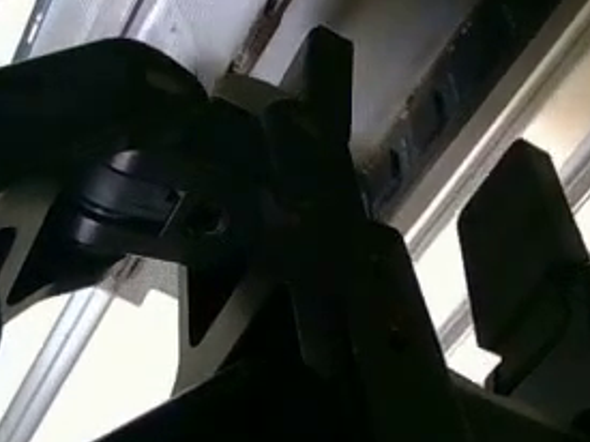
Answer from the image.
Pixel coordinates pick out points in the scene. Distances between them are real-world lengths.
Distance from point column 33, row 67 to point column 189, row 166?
0.02 metres
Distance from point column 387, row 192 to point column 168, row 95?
0.07 metres
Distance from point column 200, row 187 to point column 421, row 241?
0.10 metres
